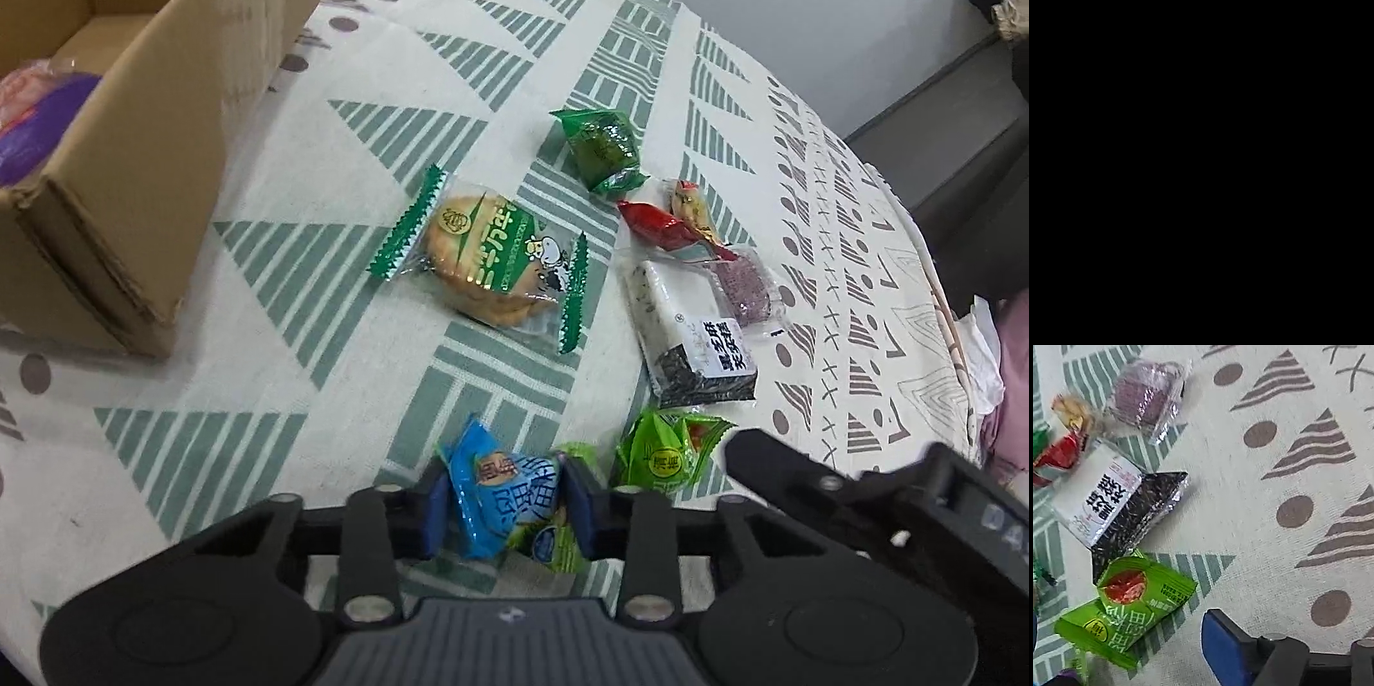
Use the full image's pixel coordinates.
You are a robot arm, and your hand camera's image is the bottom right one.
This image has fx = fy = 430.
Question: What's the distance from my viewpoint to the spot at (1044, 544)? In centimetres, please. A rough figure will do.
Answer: 26 centimetres

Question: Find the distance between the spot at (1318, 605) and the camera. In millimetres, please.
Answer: 175 millimetres

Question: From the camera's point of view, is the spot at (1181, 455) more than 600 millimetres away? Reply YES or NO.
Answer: NO

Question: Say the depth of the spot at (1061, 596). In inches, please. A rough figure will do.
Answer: 10 inches

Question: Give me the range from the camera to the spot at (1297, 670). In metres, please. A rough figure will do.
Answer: 0.08 metres

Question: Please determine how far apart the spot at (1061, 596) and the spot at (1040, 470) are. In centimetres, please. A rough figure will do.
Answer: 9 centimetres

